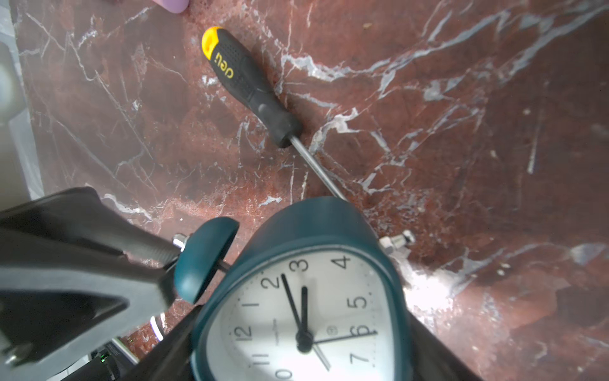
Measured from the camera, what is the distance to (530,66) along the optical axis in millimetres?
88

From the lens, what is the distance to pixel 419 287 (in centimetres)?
12.1

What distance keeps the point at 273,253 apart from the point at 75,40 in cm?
39.0

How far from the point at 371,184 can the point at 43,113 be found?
0.536m

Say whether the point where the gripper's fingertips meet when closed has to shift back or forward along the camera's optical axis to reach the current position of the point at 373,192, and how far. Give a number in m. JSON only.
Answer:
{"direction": "forward", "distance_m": 0.030}

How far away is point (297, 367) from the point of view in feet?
0.264

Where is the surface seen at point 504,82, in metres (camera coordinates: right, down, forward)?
(0.089, -0.044, 0.092)

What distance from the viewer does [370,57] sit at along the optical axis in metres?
0.115

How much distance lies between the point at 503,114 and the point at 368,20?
0.077 metres

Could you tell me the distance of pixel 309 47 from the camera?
0.130 m

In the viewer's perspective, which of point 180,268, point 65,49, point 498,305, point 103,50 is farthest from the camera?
point 65,49

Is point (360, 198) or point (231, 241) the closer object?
point (231, 241)

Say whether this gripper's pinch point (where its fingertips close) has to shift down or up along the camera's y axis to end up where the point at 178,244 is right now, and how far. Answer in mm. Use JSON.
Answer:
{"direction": "up", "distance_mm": 26}

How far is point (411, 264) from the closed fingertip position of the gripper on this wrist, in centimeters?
7.0

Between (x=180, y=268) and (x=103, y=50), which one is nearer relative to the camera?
(x=180, y=268)

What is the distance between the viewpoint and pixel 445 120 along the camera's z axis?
104mm

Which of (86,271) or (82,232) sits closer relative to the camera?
(86,271)

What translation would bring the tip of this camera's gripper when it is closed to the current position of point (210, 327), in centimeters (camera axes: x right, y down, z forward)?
(-3.1, -0.6, -2.0)

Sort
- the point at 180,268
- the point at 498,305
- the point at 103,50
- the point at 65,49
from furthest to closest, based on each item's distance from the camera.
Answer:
the point at 65,49, the point at 103,50, the point at 498,305, the point at 180,268

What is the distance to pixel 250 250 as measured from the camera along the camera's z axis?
7.5 centimetres

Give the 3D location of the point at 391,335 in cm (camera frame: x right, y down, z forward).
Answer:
(3.0, 4.3, 6.9)

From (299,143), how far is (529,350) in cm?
14.9

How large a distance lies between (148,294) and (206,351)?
0.035 metres

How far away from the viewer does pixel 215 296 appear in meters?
0.070

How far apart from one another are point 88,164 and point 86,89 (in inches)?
3.79

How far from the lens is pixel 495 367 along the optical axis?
10.9 centimetres

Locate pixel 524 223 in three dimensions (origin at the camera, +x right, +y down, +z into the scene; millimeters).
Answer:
(102, 13, 96)
